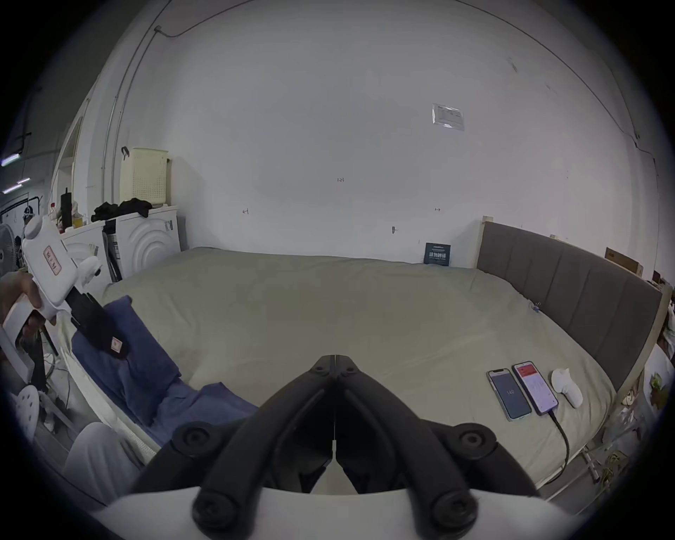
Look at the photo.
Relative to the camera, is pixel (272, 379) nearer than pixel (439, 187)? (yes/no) Yes.
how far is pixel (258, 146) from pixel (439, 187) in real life About 118.9 centimetres, straight-line.
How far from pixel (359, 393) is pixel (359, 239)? They're about 117.6 centimetres apart.
